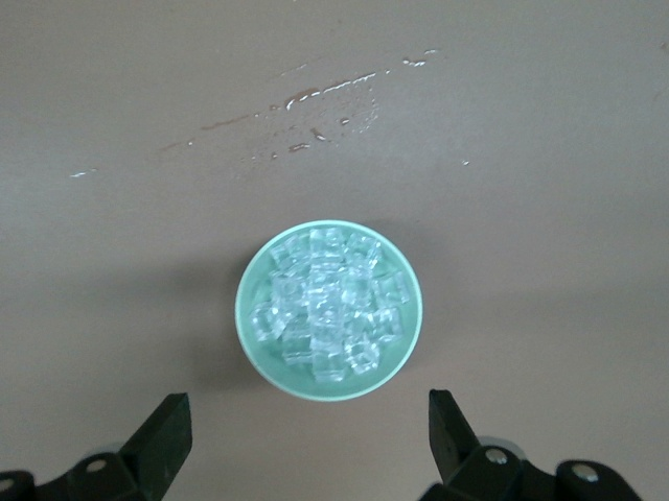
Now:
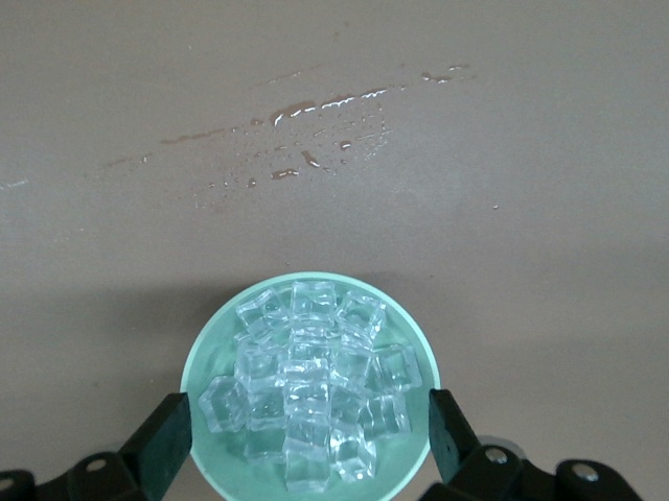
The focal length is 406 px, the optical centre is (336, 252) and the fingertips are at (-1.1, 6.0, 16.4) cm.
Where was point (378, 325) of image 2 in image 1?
[376, 258]
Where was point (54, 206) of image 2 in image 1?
[126, 183]
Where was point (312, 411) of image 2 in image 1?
[330, 321]
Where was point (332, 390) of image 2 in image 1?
[344, 308]
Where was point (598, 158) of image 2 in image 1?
[551, 118]
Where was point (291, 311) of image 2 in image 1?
[310, 251]
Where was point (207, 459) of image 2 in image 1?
[257, 358]
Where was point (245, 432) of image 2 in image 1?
[282, 340]
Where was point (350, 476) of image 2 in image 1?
[360, 368]
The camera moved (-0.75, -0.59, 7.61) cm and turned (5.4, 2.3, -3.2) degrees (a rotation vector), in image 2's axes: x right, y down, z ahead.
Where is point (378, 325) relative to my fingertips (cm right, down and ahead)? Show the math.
In image 1: (376, 258)
Lens distortion: small
Without the rotation = (376, 258) rotated by (-5.4, -2.3, 3.2) degrees = (358, 298)
Disparity in y = 298 − 325 = -27 px
Pixels from centre = 298 − 252 = 46 px
Depth = (focal length × move down − pixels from centre × move ahead) / disparity = (406 × (-0.59) − 46 × 7.61) / (-27) = (-239.54 − 350.06) / (-27) = -589.6 / (-27) = 21.8 cm
Right of the camera = (x − centre x) × depth / focal length = (378 − 336) × 21.8 / 406 = 2.3 cm
Down from the camera = (y − centre y) × depth / focal length = (325 − 252) × 21.8 / 406 = 3.9 cm
From the fingertips = (right, down, depth) − fingertips = (2.3, 3.9, 21.8) − (-1.1, 6.0, 16.4) = (3.4, -2.1, 5.4) cm
Between the fingers? no
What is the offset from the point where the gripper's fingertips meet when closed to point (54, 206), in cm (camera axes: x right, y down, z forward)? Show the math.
In image 1: (126, 183)
Lens distortion: small
Without the rotation = (126, 183) rotated by (-5.4, -2.3, 3.2) degrees = (111, 209)
Disparity in x = 111 − 54 = 57 px
Pixels from centre = 111 − 336 = -225 px
Depth = (focal length × move right − pixels from centre × move ahead) / disparity = (406 × (-0.75) − (-225) × 7.61) / 57 = (-304.5 − (-1712.25)) / 57 = 1407.75 / 57 = 24.7 cm
Right of the camera ≈ -17.4 cm
Down from the camera ≈ -2.8 cm
From the fingertips = (right, down, depth) − fingertips = (-17.4, -2.8, 24.7) − (-1.1, 6.0, 16.4) = (-16.3, -8.8, 8.3) cm
Between the fingers? no
